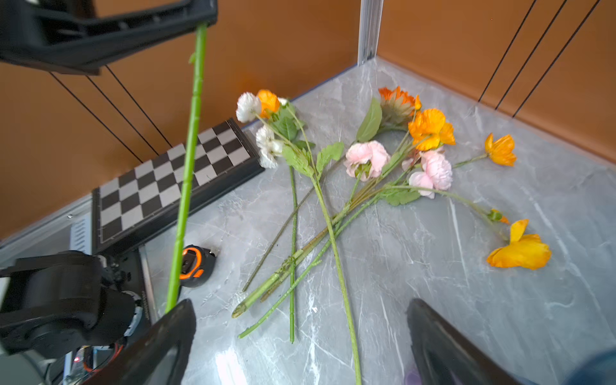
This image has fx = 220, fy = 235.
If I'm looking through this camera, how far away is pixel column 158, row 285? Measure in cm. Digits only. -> 34.9
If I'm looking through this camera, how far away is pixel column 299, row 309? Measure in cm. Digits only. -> 30.1
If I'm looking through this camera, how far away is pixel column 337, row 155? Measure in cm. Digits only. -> 40.1
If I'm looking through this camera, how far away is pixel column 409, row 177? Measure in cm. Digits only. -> 35.0
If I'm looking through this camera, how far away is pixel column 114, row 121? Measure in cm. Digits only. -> 43.9
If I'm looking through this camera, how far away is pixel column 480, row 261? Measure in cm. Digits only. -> 30.2
